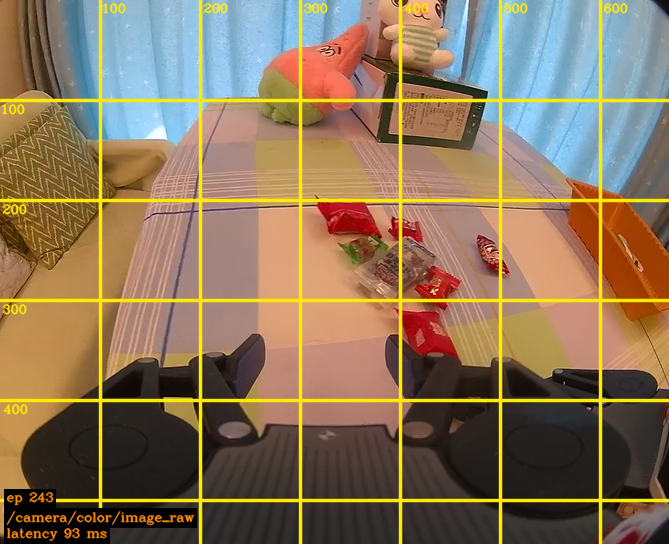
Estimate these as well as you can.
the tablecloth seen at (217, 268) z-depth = 0.282 meters
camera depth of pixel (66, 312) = 0.561 meters
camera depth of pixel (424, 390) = 0.076 meters
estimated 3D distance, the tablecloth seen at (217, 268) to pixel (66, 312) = 0.609 meters
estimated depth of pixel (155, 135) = 0.970 meters
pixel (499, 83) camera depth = 0.691 meters
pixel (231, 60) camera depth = 0.712 meters
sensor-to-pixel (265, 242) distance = 0.311 meters
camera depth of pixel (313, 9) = 0.627 meters
